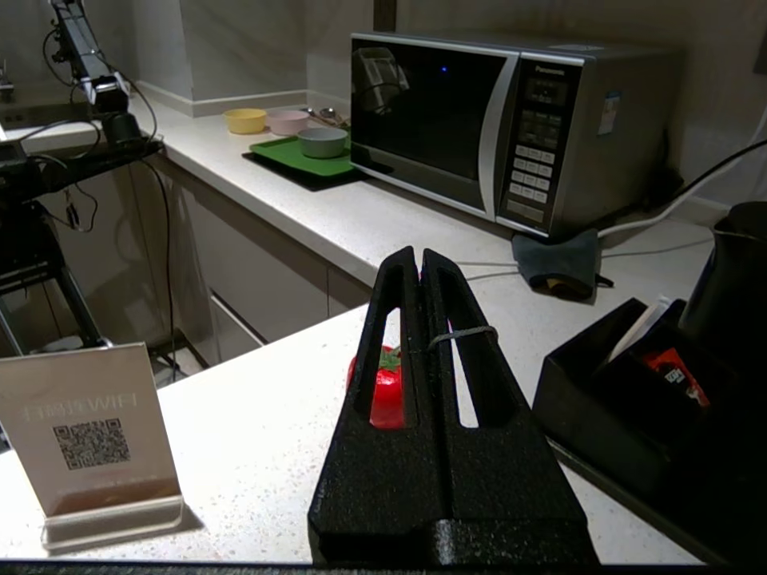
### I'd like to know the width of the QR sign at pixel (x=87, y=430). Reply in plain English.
About 101 millimetres.

